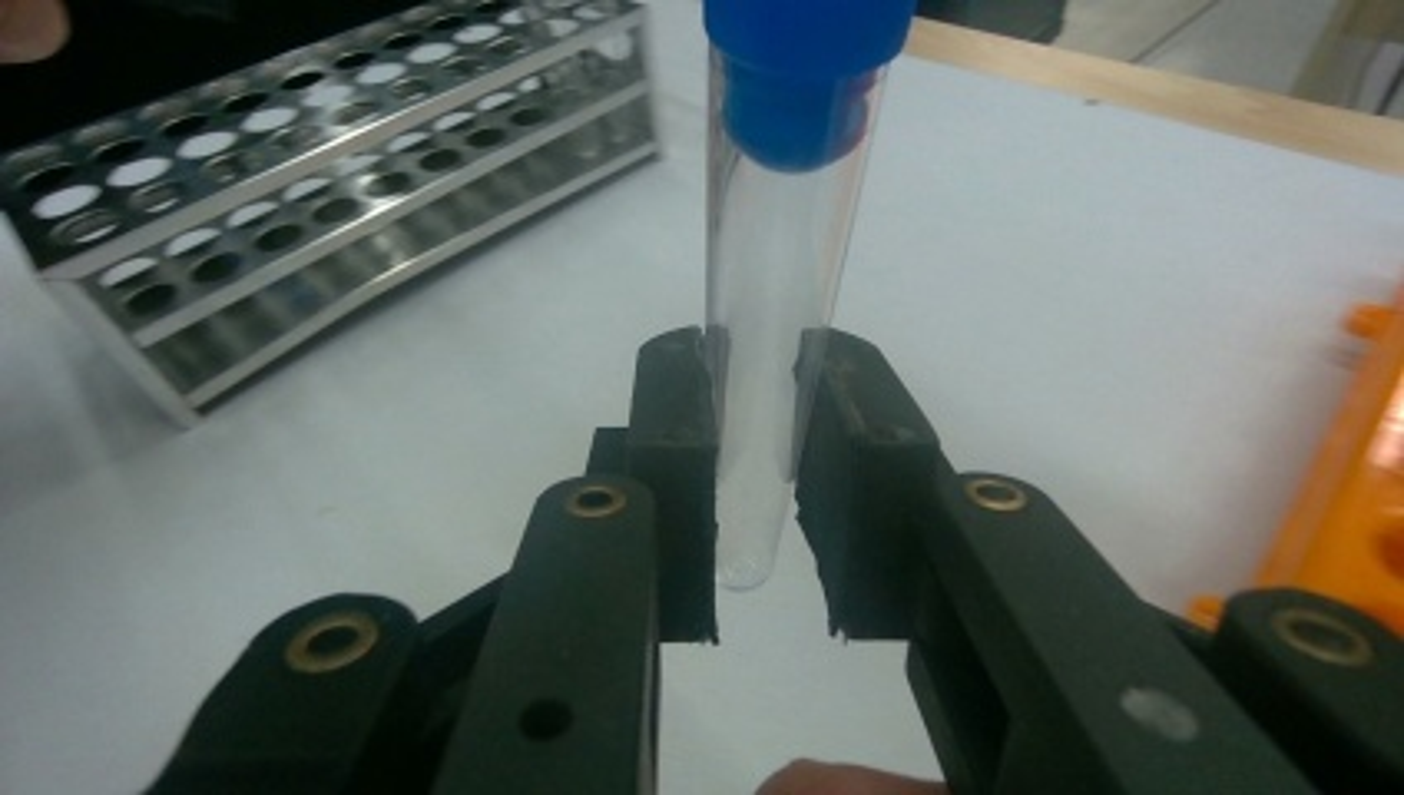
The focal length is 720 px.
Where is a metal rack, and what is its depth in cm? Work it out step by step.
Location: (498, 81)
Edge pixels: (65, 300), (648, 92)
Size in the image = √((648 - 65)² + (300 - 92)²) = 619 px
Physical size ≈ 23.5 cm
Distance = focal length × physical size / size in the image = 720 × 23.5 / 619 = 27.3 cm
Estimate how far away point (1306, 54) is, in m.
1.83
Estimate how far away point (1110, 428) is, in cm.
22.5
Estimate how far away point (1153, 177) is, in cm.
31.5
